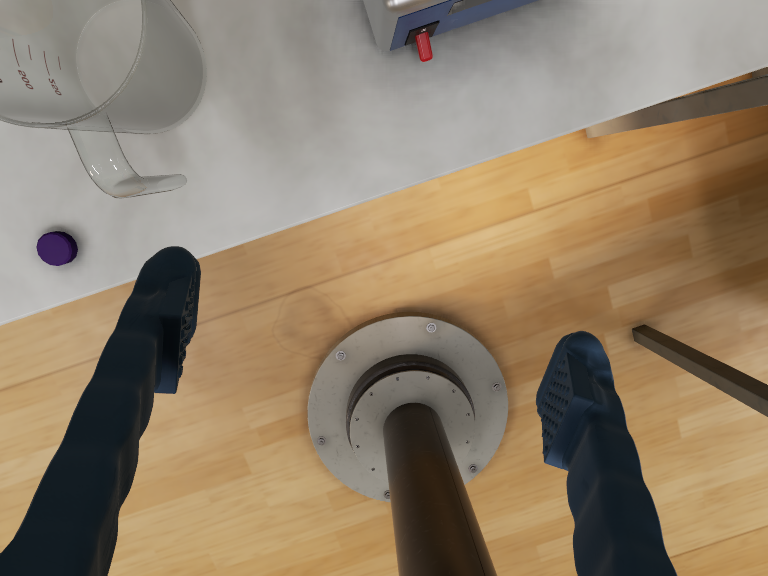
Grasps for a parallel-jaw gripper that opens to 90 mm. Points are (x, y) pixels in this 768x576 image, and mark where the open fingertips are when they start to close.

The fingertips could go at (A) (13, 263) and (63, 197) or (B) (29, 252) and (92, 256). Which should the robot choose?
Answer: B

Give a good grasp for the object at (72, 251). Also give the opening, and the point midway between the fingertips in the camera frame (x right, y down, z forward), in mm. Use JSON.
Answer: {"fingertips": [[50, 218], [71, 276]], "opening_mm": 50, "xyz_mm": [-268, -33, 420]}

